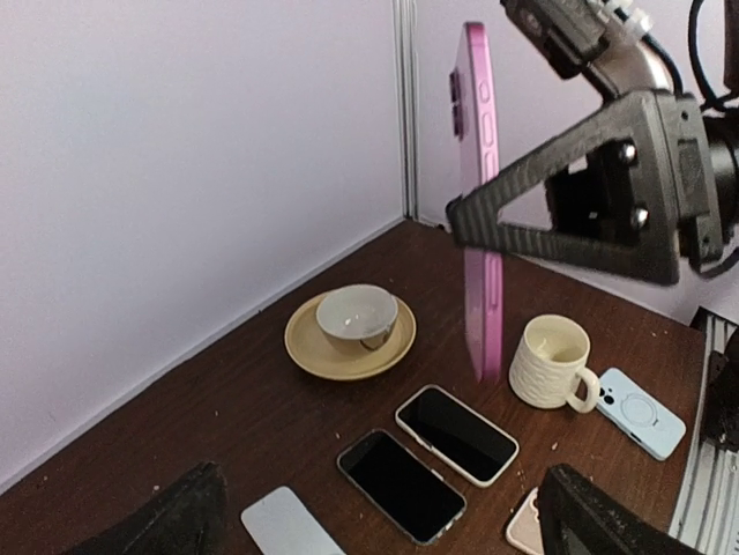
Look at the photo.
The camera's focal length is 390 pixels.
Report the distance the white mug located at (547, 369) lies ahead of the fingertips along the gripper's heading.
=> 29.4 cm.
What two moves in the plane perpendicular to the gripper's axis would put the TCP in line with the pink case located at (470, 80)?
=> Right 3.1 cm / up 10.4 cm.
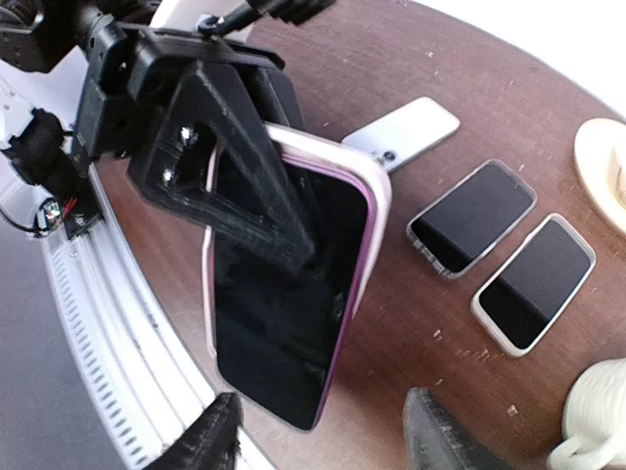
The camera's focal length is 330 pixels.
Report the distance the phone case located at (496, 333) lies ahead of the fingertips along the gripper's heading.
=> 13.9 cm.
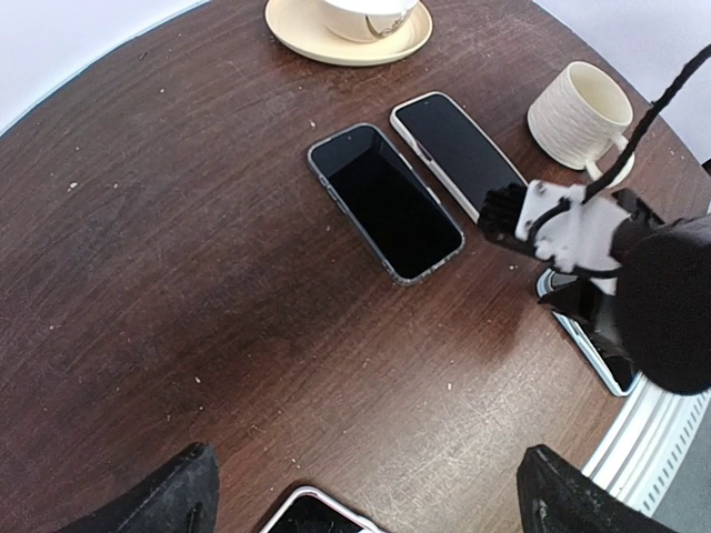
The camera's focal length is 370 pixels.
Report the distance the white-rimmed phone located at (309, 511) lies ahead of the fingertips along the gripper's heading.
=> 7.9 cm.
